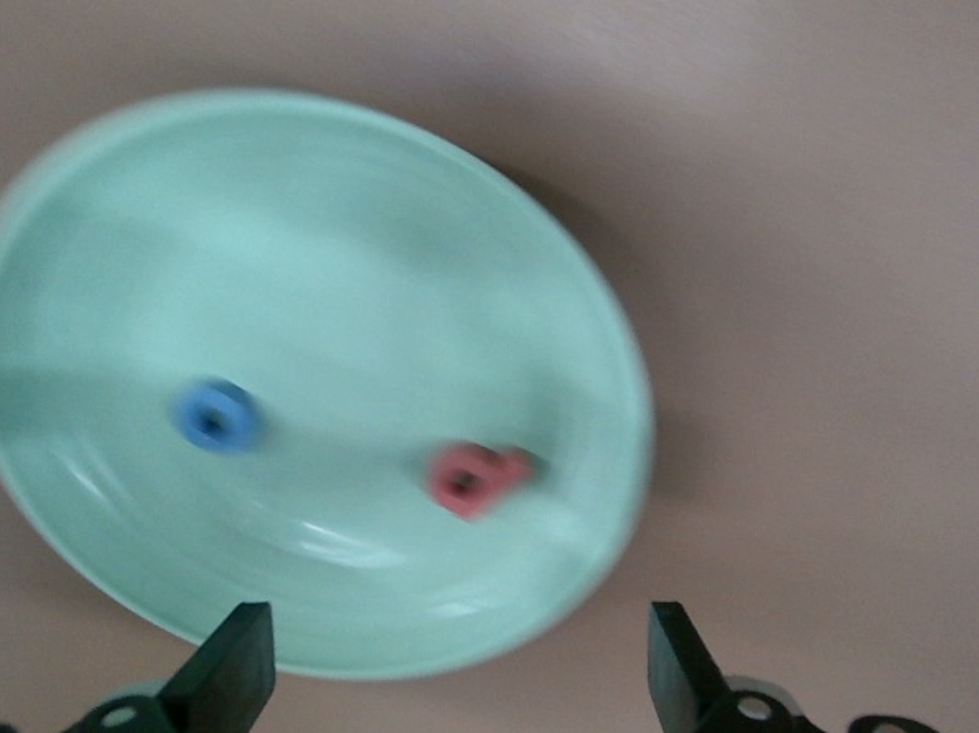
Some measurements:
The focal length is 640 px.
**Question:** How far are you from the green plate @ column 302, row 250? Measure from the fingertips. Answer in a sentence.
**Answer:** Measured from the fingertips, the green plate is 111 mm away.

